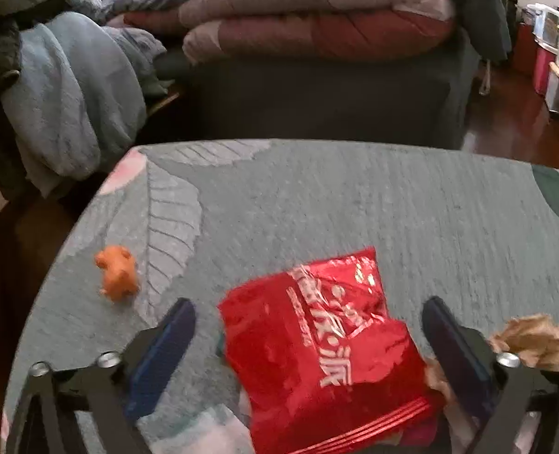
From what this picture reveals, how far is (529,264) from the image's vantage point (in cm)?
13.5

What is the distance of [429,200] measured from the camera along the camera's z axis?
0.18 metres

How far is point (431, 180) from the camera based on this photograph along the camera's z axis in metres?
0.20

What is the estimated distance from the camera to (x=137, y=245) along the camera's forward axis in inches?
7.98

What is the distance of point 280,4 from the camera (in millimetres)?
367

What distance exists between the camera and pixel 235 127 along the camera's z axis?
2.035ft

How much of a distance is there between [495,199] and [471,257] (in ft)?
0.22

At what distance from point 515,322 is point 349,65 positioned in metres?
0.41

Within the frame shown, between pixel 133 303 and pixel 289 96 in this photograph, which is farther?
pixel 289 96

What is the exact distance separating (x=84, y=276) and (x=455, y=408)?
25.7cm

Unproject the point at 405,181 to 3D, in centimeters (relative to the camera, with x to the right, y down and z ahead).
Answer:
(9.7, -3.5, 20.1)

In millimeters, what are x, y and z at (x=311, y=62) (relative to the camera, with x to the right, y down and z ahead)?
(47, -269, 407)

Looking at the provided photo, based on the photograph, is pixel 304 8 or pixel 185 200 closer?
pixel 185 200

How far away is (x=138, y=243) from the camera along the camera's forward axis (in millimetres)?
204

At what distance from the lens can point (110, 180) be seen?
0.886 ft

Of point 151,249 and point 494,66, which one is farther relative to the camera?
point 494,66

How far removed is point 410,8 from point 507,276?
0.34 meters

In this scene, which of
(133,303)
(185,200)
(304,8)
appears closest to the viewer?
(133,303)

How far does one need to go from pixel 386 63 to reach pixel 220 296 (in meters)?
0.38

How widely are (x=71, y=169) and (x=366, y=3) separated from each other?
528 mm

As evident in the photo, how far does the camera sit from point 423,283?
14.7 cm

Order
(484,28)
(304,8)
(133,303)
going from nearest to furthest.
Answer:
(133,303) → (484,28) → (304,8)

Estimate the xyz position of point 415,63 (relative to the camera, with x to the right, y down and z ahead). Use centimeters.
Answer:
(19.2, -23.8, 32.7)
